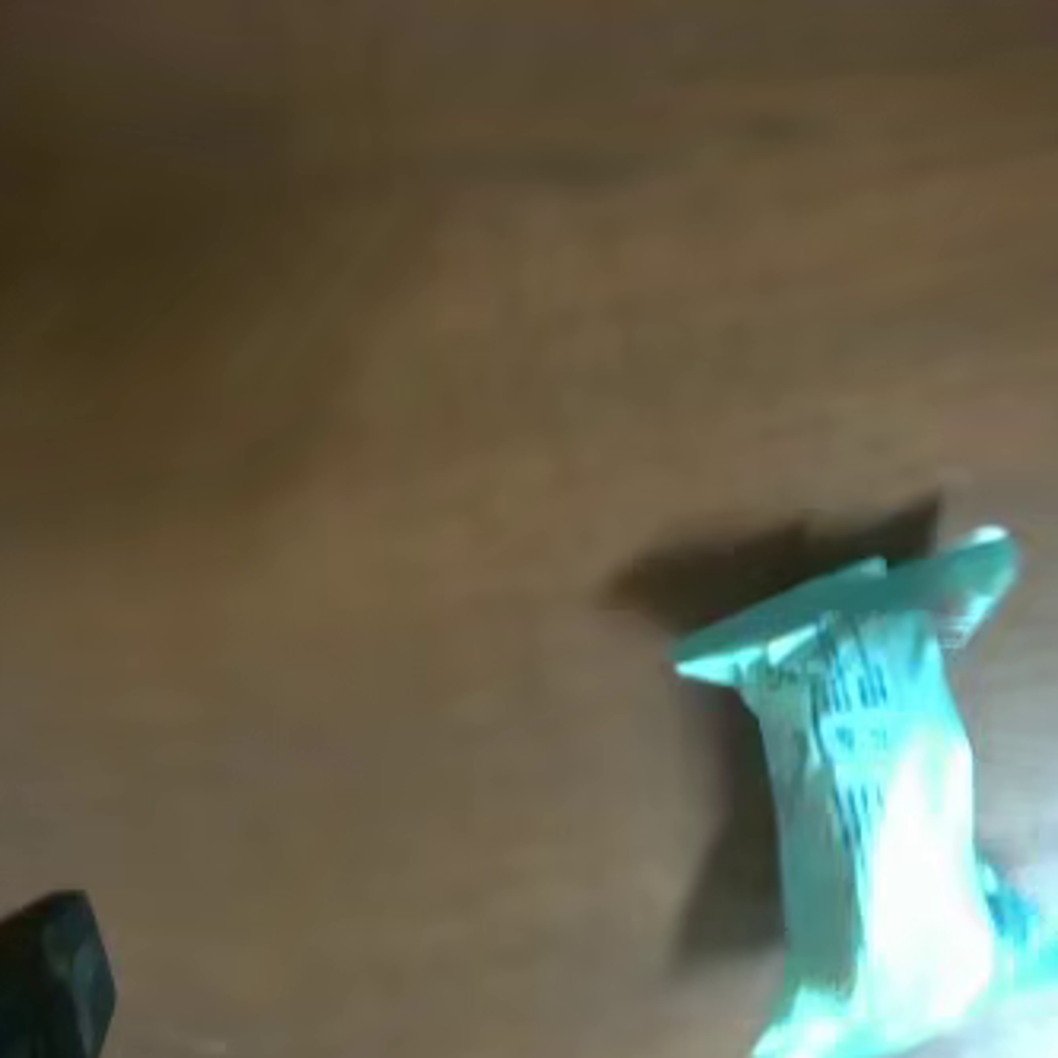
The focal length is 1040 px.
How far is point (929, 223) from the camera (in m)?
0.266
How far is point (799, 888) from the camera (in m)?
0.237
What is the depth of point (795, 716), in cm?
22.3
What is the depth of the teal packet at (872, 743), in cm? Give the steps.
True size ≈ 10.6 cm
Edges: (839, 573), (929, 1038)
Size in the image = √((929 − 839)² + (1038 − 573)²) = 474 px
Distance = focal length × true size / size in the image = 1040 × 10.6 / 474 = 23.3 cm
